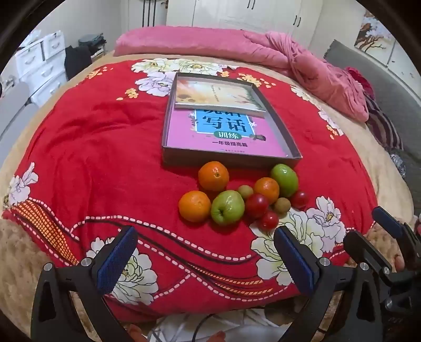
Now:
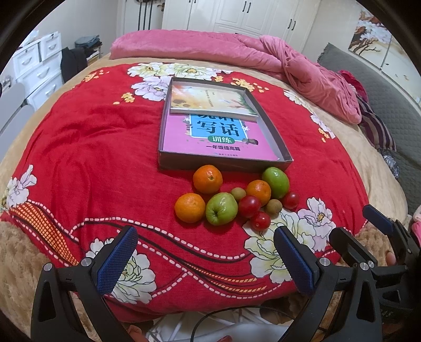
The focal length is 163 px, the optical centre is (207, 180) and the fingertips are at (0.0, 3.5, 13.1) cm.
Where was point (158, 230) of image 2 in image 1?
[160, 229]
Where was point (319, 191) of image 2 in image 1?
[328, 189]
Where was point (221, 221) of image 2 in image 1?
[227, 220]
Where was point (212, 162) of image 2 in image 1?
[219, 159]
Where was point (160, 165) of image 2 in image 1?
[164, 161]
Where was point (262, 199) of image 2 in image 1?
[270, 197]
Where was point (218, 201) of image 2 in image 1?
[224, 199]
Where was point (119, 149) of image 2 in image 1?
[123, 146]
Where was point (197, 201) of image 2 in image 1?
[202, 199]
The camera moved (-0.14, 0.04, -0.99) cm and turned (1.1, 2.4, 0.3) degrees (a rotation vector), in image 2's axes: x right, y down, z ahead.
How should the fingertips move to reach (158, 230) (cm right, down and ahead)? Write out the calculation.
Same point in image 1: (160, 229)
Lens distortion: small
Corrected for the turn = (160, 229) rotated by (-1.1, -2.4, -0.3) degrees = (152, 233)
Parallax in x = 152 − 158 = -6 px, too small to triangulate
Depth ≈ 18.7 cm
Right of the camera ≈ -6.0 cm
Down from the camera ≈ 6.2 cm
Offset = (right, down, depth) − fingertips = (-6.0, 6.2, 18.7) − (0.0, 3.5, 13.1) = (-6.0, 2.7, 5.6) cm
Between the fingers? no
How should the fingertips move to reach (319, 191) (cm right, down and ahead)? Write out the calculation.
Same point in image 1: (328, 189)
Lens distortion: too large to triangulate
Depth ≈ 27.2 cm
Right of the camera ≈ 22.6 cm
Down from the camera ≈ 2.2 cm
Offset = (right, down, depth) − fingertips = (22.6, 2.2, 27.2) − (0.0, 3.5, 13.1) = (22.6, -1.3, 14.1) cm
Between the fingers? no
